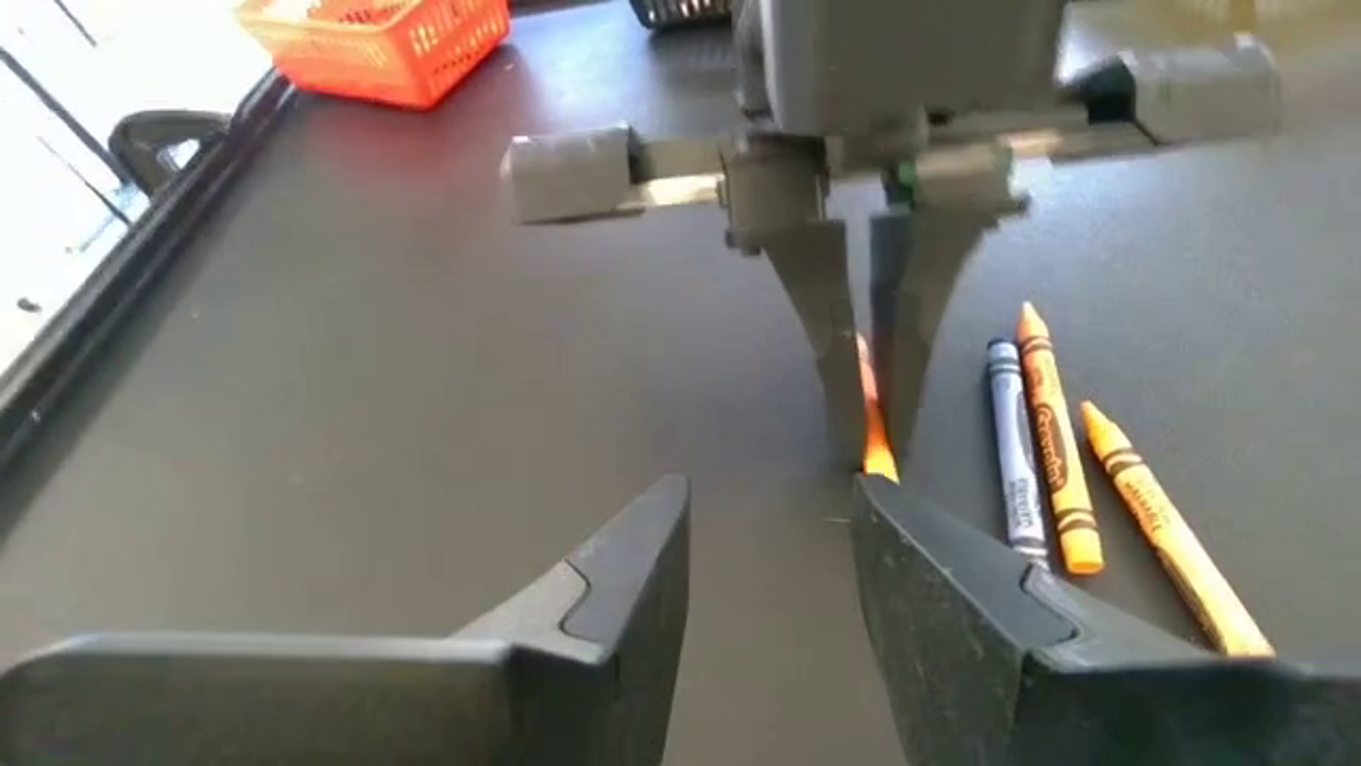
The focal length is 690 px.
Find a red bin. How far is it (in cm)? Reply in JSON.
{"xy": [390, 52], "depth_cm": 38.1}
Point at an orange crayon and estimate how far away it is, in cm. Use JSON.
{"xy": [1060, 460], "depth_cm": 18.5}
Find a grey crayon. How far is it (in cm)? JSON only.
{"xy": [1004, 360], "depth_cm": 21.1}
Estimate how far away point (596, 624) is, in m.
0.06
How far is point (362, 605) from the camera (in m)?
0.21
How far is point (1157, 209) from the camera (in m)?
0.25
